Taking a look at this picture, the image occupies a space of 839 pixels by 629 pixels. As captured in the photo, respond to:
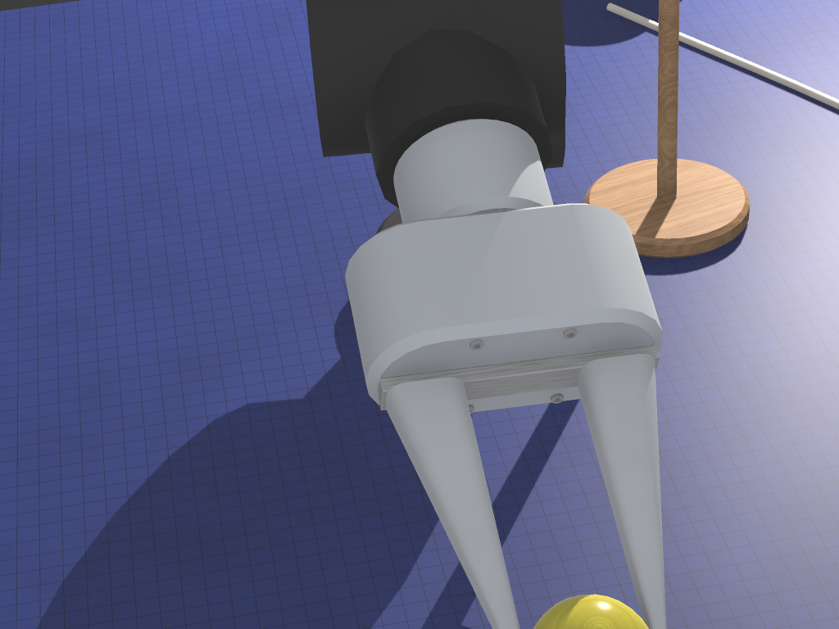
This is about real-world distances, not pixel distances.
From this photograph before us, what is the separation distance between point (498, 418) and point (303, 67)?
0.451 meters

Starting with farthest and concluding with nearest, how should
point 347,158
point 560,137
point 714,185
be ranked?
point 347,158
point 714,185
point 560,137

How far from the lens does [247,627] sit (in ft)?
2.898

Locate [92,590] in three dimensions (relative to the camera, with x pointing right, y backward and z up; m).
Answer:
(-0.161, -0.912, -0.136)

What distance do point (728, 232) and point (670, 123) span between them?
7.5cm

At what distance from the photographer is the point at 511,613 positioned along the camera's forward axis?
0.608m

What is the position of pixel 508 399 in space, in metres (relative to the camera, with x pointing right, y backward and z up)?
(0.033, -0.686, -0.031)

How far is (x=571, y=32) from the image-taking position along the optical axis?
138.1 cm

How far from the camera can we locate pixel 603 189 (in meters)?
1.166

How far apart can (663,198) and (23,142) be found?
0.457 metres

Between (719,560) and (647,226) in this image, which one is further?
(647,226)

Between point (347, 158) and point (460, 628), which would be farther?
point (347, 158)

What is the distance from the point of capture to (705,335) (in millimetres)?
1054

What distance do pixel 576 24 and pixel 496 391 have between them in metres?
0.769

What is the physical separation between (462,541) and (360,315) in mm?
97

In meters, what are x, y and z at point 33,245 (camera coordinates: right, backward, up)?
(-0.247, -1.183, 0.044)

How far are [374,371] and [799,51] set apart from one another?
2.503ft

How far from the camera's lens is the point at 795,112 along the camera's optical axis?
1.259 meters

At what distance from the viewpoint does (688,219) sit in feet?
3.709

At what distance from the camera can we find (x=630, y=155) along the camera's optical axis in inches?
48.28

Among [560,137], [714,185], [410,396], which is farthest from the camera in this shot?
[714,185]

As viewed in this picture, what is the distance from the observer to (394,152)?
0.716 m
